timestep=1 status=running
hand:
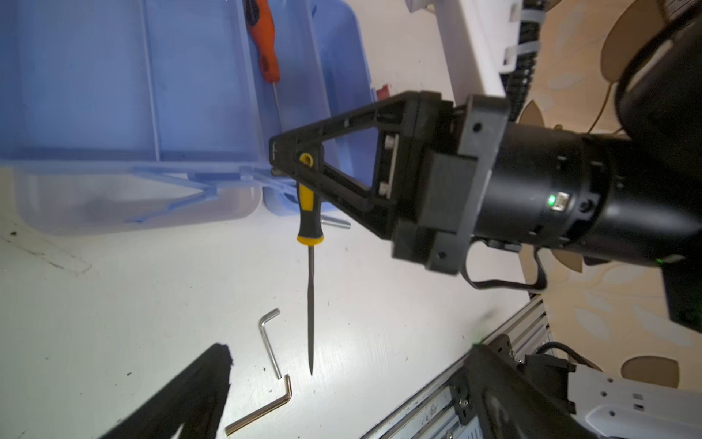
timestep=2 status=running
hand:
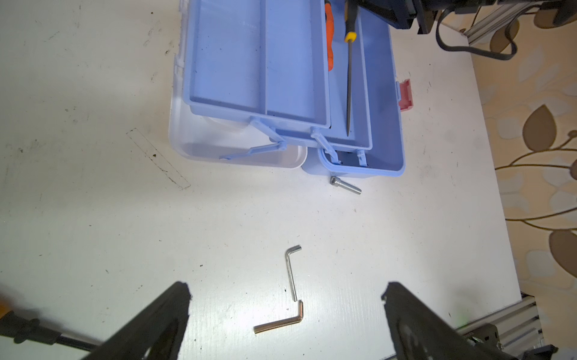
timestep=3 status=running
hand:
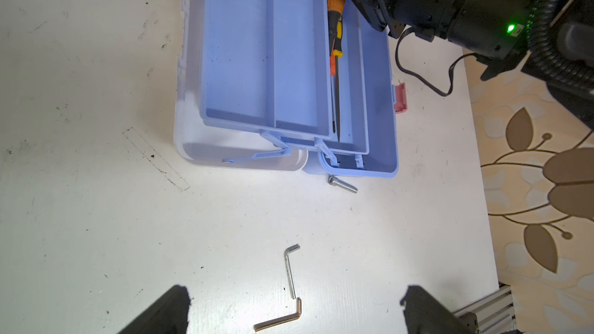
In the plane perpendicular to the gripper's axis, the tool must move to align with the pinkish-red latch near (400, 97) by 0.182 meters right and 0.025 meters up.
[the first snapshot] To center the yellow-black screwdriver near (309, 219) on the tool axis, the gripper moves 0.024 meters left and 0.017 meters up.
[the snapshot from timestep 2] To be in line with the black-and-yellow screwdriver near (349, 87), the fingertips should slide 0.088 meters right.
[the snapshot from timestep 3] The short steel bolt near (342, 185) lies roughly 0.301 meters from the fingertips.
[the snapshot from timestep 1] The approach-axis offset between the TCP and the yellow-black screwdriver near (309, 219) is 0.080 meters.
